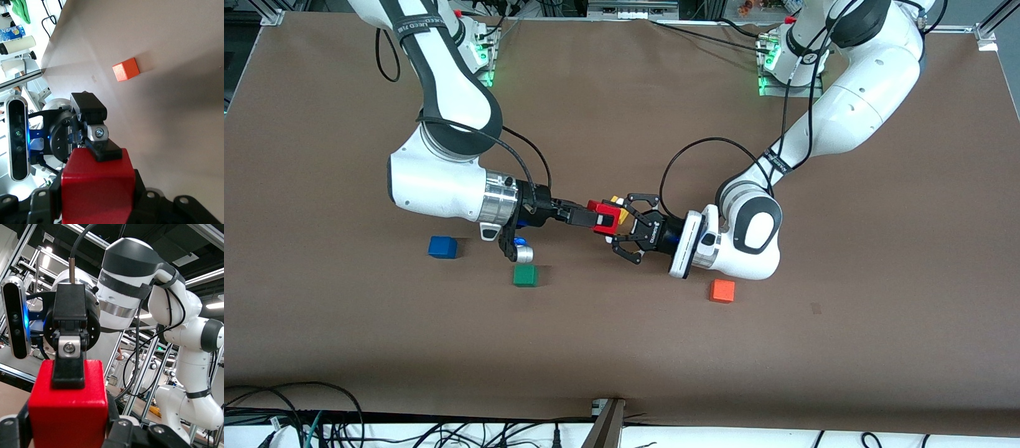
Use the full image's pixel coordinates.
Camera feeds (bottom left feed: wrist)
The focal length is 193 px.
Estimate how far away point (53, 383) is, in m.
0.129
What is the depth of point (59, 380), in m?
0.129
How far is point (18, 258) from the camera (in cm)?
133.0
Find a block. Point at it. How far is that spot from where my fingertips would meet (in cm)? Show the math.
Where the fingertips would meet: at (71, 404), depth ≈ 16.4 cm
Block: at (67, 409), depth ≈ 12.1 cm
Forward = object depth - fingertip depth = 12.1 - 16.4 = -4.3 cm
Right of the fingertips ≈ 0.0 cm
Down from the fingertips ≈ -1.3 cm
Distance = √(forward² + right² + down²) = √((-4.3)² + 0.0² + (-1.3)²) = 4.5 cm
